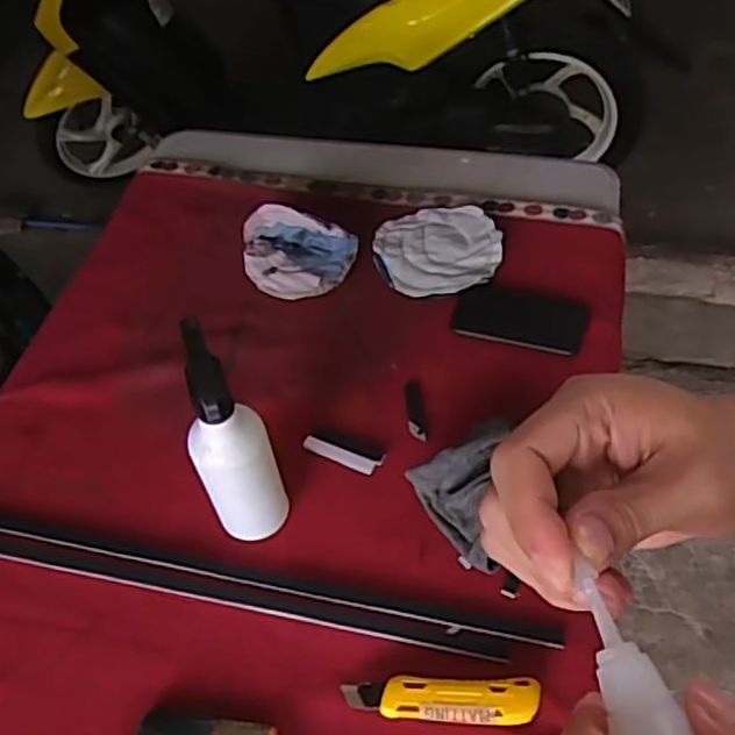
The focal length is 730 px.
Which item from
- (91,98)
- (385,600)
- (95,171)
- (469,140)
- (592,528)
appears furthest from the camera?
(95,171)

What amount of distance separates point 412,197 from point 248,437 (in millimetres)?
522

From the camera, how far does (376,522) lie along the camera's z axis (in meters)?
0.720

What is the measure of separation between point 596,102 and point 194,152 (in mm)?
1202

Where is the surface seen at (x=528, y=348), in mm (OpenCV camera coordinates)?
(185, -22, 839)

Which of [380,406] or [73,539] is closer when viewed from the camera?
[73,539]

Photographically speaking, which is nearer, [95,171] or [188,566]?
[188,566]

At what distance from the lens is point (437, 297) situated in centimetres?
90.4

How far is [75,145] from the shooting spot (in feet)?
7.118

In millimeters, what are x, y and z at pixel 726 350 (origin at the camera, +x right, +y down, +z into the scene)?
(859, -40, 1746)

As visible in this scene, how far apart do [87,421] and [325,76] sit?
1.221 metres

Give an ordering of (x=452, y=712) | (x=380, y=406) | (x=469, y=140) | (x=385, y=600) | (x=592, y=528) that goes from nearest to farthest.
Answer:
(x=592, y=528) < (x=452, y=712) < (x=385, y=600) < (x=380, y=406) < (x=469, y=140)

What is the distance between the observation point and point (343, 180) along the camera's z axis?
1059 millimetres

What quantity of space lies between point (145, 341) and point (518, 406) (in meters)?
0.455

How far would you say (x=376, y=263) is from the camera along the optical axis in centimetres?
94.8

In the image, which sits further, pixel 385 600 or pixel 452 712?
pixel 385 600

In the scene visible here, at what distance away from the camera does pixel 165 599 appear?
68.6 centimetres

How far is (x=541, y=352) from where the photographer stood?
83.5cm

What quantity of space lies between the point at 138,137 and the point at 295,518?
5.890 feet

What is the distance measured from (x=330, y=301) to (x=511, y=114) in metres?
1.016

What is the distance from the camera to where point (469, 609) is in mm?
656

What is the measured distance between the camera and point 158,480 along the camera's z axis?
30.20 inches

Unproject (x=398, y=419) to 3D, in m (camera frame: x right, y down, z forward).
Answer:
(0.034, 0.056, 0.795)
